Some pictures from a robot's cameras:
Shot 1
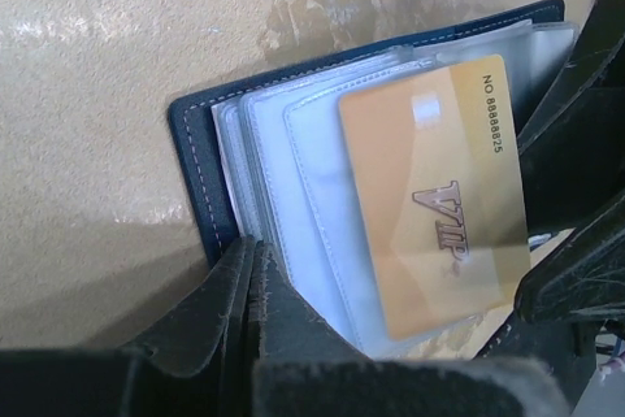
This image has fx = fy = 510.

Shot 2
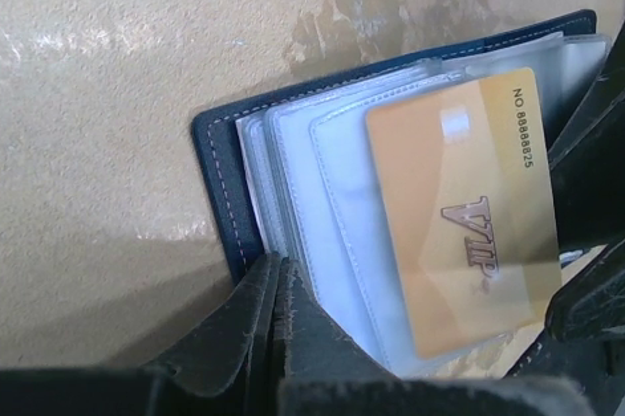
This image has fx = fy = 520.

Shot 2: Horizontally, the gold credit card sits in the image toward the right.
